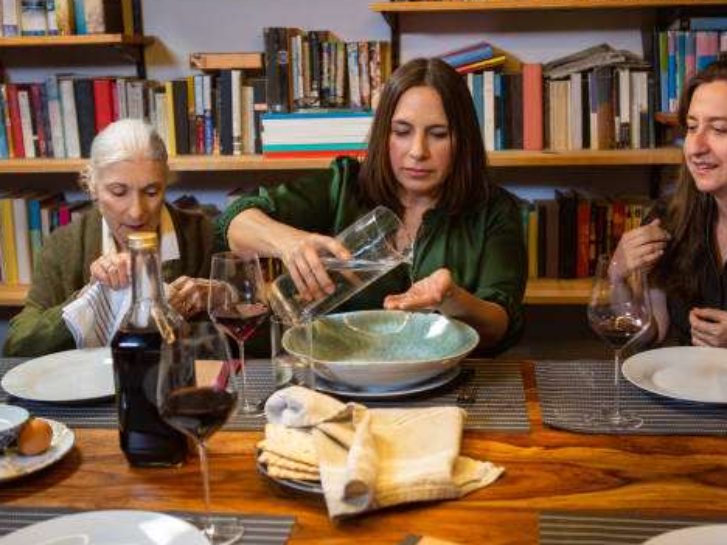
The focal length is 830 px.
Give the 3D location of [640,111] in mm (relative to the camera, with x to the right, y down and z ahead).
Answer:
(922, -537, 2741)

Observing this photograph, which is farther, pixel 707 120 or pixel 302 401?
pixel 707 120

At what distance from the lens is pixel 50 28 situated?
115 inches

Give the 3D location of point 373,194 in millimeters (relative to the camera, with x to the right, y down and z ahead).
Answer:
(25, -186, 1999)

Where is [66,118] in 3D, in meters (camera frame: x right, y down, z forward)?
(-1.06, -0.55, 3.02)

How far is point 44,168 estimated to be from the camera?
2927 millimetres

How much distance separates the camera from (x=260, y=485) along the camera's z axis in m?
1.03

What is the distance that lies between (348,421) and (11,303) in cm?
225

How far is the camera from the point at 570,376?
1.37 m

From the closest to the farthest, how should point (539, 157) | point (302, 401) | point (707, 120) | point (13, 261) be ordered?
point (302, 401) → point (707, 120) → point (539, 157) → point (13, 261)

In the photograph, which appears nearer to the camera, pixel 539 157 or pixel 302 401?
pixel 302 401

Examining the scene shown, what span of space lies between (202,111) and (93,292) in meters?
1.45

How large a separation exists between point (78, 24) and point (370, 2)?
40.0 inches

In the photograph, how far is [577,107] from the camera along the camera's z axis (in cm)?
276

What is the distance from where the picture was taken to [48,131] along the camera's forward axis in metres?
3.04

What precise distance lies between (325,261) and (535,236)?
170 cm

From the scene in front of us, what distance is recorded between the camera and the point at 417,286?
1376 millimetres

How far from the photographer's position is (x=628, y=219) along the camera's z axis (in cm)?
282

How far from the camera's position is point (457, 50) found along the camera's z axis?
288 centimetres

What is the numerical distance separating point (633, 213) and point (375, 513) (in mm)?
2133

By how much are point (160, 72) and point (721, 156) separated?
2.08 m

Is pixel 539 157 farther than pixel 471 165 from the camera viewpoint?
Yes

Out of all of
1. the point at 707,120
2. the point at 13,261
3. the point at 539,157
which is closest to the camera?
the point at 707,120
